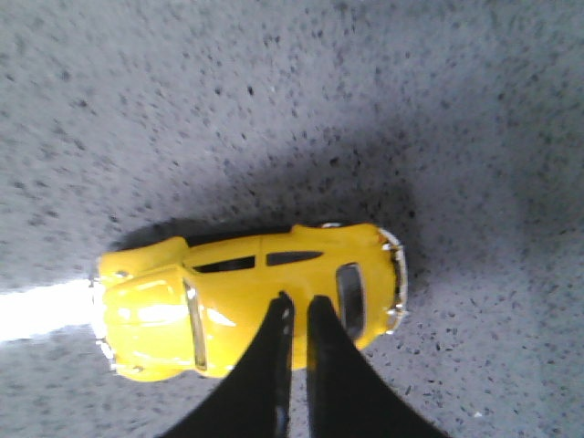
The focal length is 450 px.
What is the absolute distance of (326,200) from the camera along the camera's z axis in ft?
0.563

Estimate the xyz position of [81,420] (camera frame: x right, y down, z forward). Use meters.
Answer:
(-0.084, 0.083, 0.177)

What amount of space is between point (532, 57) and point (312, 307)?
5.19 inches

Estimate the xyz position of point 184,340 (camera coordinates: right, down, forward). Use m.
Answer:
(-0.035, 0.041, 0.141)

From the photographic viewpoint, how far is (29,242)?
0.167 metres

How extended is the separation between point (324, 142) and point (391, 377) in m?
0.098

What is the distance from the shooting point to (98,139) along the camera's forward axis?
164mm

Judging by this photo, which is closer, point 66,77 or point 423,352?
point 66,77

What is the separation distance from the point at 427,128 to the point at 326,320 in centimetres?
10.0

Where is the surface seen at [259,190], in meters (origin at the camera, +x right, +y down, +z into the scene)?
(-0.014, -0.007, 0.170)

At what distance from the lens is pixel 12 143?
163 mm

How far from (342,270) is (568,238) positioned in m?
0.101

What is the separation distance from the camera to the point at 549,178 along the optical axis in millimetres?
175

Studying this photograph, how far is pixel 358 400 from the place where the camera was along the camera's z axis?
70mm

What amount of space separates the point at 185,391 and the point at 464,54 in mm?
167

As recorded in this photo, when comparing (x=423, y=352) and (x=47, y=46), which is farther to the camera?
(x=423, y=352)

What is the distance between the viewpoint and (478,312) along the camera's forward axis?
180mm

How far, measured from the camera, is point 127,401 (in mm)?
177

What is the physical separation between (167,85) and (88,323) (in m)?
0.095

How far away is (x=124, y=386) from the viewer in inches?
6.92
